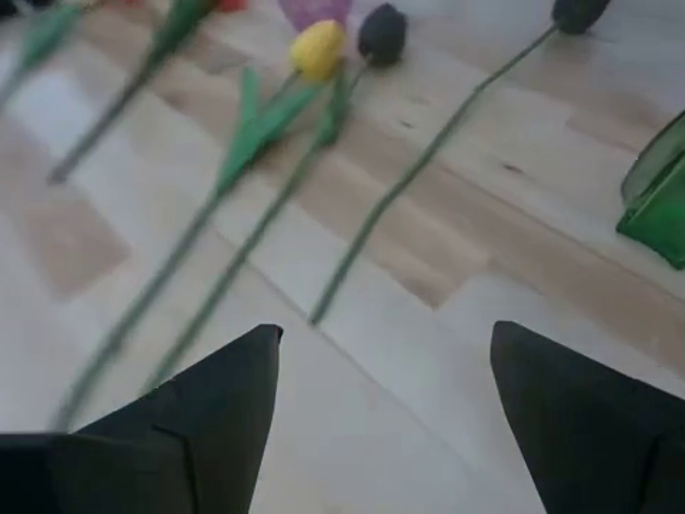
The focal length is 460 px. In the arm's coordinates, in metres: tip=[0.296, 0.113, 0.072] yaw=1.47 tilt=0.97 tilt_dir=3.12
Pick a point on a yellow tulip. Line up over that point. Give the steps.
Yellow tulip: pixel (317, 47)
Going straight down, the gripper lands at: (393, 440)
Offset right in the image ≈ -0.038 m
Offset up in the image ≈ 0.260 m
Image right, in the arm's axes = (cos(yaw), sin(yaw)) = (cos(1.47), sin(1.47)) = (0.101, 0.995)
Image up, in the arm's axes = (-sin(yaw), cos(yaw)) = (-0.995, 0.101)
Move = offset right × image right + offset up × image up = -0.038 × (0.101, 0.995) + 0.260 × (-0.995, 0.101) = (-0.263, -0.012) m
Target = tip + move = (0.296, 0.113) + (-0.263, -0.012) = (0.033, 0.101) m
Distance to move = √((-0.263)² + (-0.012)²) = 0.263 m
Lined up before the move (within 0.02 m)? 0.263 ≥ 0.02, so no
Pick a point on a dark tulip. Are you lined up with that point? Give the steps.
Dark tulip: pixel (384, 29)
Going straight down, the gripper lands at: (393, 440)
Offset right in the image ≈ 0.009 m
Offset up in the image ≈ 0.276 m
Image right, in the arm's axes = (cos(yaw), sin(yaw)) = (cos(1.47), sin(1.47)) = (0.101, 0.995)
Image up, in the arm's axes = (-sin(yaw), cos(yaw)) = (-0.995, 0.101)
Move = offset right × image right + offset up × image up = 0.009 × (0.101, 0.995) + 0.276 × (-0.995, 0.101) = (-0.274, 0.037) m
Target = tip + move = (0.296, 0.113) + (-0.274, 0.037) = (0.022, 0.150) m
Distance to move = √((-0.274)² + 0.037²) = 0.276 m
Lined up (within 0.02 m)? 0.276 ≥ 0.02, so no
